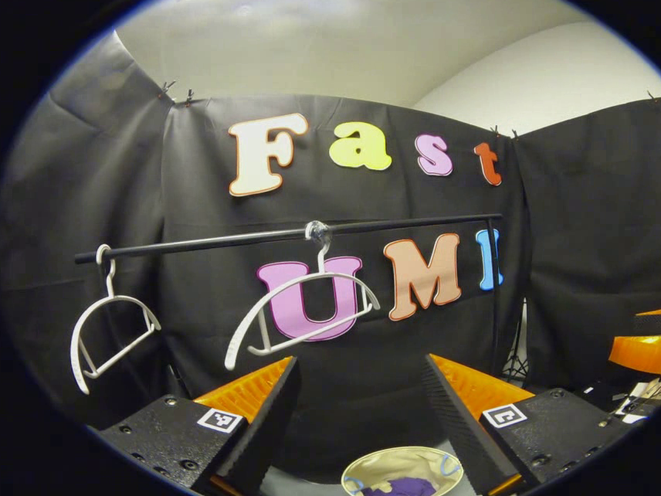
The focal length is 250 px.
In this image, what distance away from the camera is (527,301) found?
96.2cm

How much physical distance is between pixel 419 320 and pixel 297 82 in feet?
7.26

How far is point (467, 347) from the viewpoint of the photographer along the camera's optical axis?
777 millimetres

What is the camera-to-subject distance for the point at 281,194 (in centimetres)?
71.2

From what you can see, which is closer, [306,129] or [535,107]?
[306,129]

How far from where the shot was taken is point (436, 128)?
900mm

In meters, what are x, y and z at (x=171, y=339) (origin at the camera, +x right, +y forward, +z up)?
(-0.480, 0.575, -0.303)

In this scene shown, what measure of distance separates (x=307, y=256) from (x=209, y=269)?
0.29m

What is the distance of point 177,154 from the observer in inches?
25.72

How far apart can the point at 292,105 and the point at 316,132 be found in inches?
7.09

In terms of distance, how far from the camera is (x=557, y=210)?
764mm

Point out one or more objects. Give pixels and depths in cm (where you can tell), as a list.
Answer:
- black rail [281,234]: 34.5 cm
- purple garment [399,490]
- round cream laundry hamper [370,467]

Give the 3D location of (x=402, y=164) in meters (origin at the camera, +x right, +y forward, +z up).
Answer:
(0.256, 0.822, 0.344)

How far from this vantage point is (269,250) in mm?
682

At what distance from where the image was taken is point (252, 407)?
0.293ft

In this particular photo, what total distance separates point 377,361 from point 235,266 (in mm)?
551

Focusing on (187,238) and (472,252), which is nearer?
(187,238)
